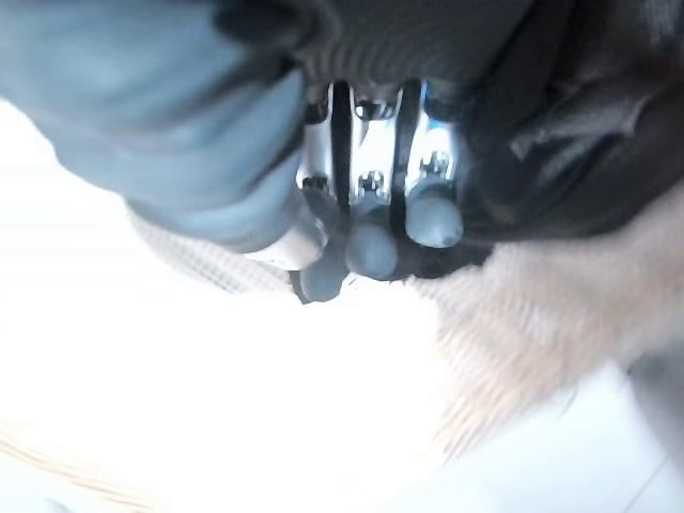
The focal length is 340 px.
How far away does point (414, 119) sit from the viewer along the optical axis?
0.106 meters

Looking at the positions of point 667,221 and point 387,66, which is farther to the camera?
point 667,221

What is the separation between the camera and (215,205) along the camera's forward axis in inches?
2.91

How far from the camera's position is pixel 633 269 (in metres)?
0.188

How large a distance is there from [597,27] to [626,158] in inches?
1.43

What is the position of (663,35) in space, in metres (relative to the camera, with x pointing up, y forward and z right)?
(0.050, 0.069, 0.071)

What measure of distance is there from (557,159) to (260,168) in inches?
3.28

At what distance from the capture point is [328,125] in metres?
0.108

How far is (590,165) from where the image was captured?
0.093 metres

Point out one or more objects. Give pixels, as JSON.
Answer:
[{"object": "black garment", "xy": [555, 139]}]

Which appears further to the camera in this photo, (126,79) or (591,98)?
(591,98)

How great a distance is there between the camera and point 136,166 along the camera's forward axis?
60 millimetres

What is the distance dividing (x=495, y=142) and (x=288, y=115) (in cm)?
6.7

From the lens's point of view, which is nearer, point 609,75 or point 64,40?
point 64,40

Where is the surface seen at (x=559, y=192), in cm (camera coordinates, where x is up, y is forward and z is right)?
(2.4, 10.2, 7.0)

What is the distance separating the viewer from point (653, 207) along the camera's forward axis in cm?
9.3

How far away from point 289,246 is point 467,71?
0.064 m

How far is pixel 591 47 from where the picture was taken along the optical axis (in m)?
0.071
